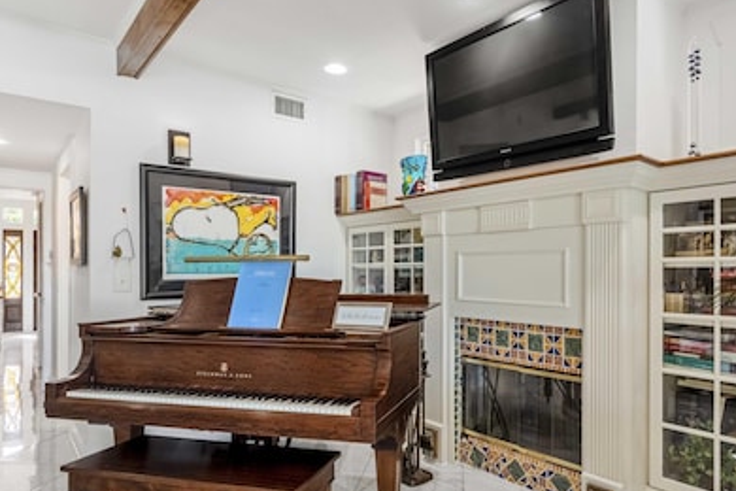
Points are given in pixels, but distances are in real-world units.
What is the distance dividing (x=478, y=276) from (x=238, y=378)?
1.46m

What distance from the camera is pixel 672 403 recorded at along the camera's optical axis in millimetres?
2144

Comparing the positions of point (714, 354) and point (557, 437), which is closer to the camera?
point (714, 354)

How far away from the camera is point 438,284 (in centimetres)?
315

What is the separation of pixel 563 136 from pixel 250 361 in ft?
5.89

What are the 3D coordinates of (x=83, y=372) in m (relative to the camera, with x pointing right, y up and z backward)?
(-1.18, -0.55, -2.31)

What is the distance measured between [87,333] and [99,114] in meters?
1.69

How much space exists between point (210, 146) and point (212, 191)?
32cm

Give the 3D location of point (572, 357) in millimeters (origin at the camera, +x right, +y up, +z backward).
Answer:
(1080, -590, -2498)

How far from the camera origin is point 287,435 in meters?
1.86

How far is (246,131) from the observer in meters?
3.99

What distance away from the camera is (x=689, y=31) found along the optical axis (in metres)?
2.51

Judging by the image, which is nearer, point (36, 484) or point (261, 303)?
point (261, 303)

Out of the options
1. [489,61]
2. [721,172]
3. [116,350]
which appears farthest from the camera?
[489,61]

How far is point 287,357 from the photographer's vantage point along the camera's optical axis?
207 cm

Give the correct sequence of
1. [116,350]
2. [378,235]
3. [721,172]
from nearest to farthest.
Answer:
1. [721,172]
2. [116,350]
3. [378,235]

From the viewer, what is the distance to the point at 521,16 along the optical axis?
264 centimetres

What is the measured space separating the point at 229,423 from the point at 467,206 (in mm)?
1756

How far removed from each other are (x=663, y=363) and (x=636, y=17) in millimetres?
1603

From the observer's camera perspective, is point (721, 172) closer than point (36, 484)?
Yes

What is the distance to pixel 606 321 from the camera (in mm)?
2225

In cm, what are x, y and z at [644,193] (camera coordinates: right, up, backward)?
(130, 24, -224)

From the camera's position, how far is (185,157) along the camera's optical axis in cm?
367
